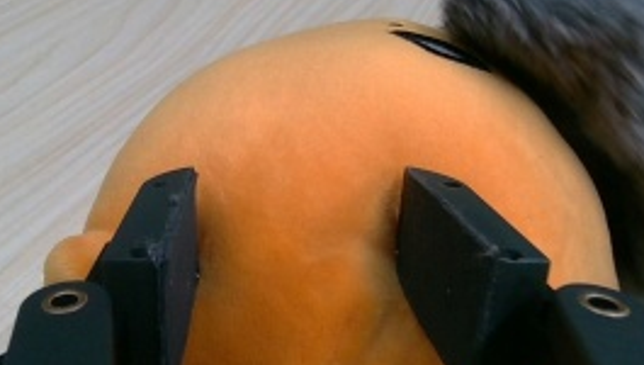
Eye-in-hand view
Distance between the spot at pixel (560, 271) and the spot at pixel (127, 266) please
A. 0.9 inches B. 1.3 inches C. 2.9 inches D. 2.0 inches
C
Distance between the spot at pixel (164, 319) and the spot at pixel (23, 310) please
0.7 inches
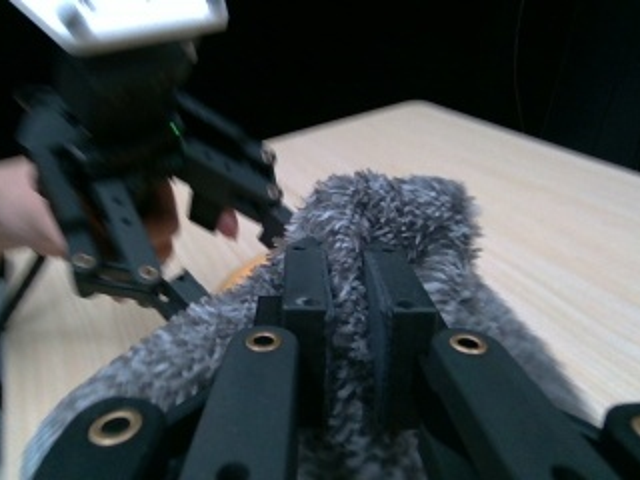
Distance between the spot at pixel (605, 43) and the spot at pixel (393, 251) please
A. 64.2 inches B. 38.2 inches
A
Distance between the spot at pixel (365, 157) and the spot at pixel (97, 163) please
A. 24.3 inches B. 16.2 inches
B
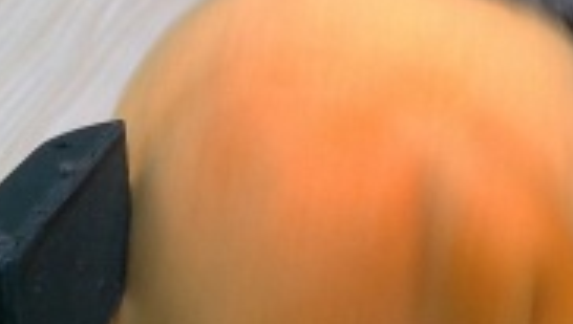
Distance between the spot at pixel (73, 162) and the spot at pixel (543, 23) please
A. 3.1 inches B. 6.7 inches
A
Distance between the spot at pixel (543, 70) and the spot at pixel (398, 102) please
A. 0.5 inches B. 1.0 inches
B
